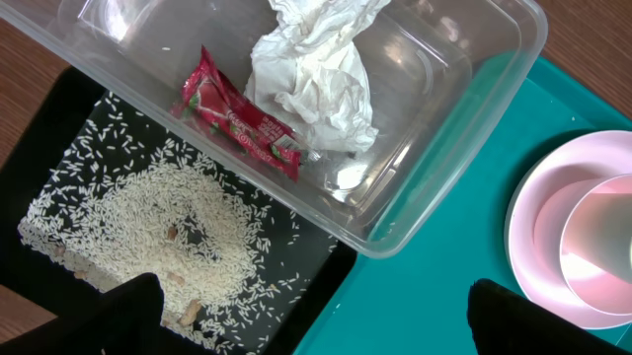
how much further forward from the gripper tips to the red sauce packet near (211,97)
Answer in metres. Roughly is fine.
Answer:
approx. 0.19m
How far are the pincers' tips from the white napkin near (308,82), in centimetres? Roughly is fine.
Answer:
approx. 19cm
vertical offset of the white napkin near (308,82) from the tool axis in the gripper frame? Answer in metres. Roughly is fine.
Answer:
up: 0.03m
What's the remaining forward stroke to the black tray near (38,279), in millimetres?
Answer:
approx. 145mm
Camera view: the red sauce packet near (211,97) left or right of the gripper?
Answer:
left
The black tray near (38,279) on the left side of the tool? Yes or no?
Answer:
yes
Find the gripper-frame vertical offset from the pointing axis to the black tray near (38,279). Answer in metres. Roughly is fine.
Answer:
down: 0.14m
